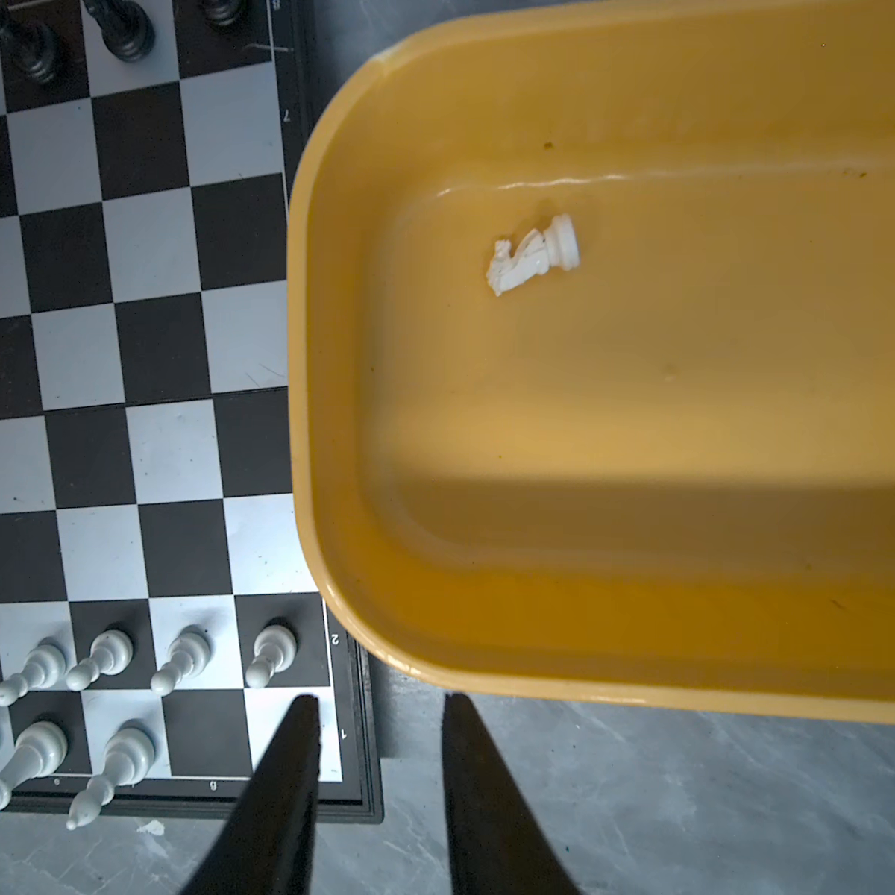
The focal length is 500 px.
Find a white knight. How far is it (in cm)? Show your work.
Position in the image: (532, 254)
Endpoints: (487, 270), (576, 238)
Size in the image = √((576 − 487)² + (270 − 238)²) = 95 px
Physical size ≈ 3.1 cm
Distance = focal length × physical size / size in the image = 500 × 3.1 / 95 = 16.3 cm
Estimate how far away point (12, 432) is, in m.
0.20
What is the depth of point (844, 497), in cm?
17.7
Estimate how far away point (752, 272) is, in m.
0.17
